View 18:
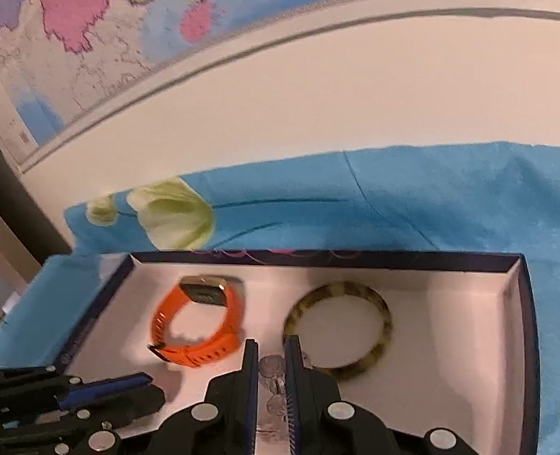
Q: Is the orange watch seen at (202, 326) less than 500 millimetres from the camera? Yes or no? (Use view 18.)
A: Yes.
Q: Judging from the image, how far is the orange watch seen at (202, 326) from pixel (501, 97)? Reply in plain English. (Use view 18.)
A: approx 254 millimetres
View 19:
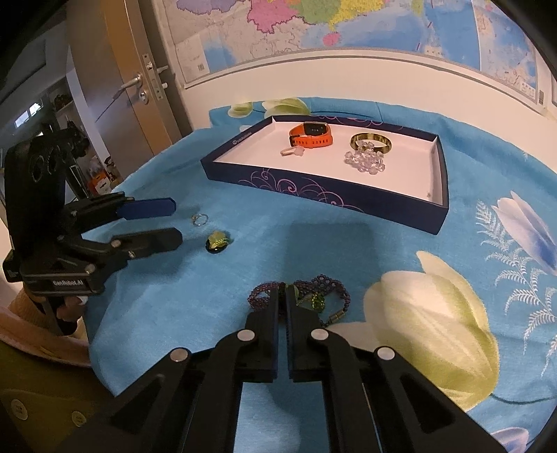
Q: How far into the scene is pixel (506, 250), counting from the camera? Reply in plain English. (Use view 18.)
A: It's 190 millimetres away.
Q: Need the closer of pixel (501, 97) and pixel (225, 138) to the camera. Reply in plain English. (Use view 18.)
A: Should be pixel (501, 97).
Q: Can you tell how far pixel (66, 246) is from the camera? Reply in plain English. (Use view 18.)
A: Somewhere near 612 millimetres.
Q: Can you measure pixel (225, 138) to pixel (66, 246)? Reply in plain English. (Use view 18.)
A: Around 541 millimetres, point to point.
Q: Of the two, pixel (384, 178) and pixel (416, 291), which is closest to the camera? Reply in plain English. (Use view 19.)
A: Closer: pixel (416, 291)
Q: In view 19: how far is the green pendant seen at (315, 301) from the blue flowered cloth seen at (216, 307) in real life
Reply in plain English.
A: About 74 millimetres, straight-line.
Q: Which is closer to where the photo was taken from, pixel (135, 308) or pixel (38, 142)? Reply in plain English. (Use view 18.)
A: Looks like pixel (135, 308).
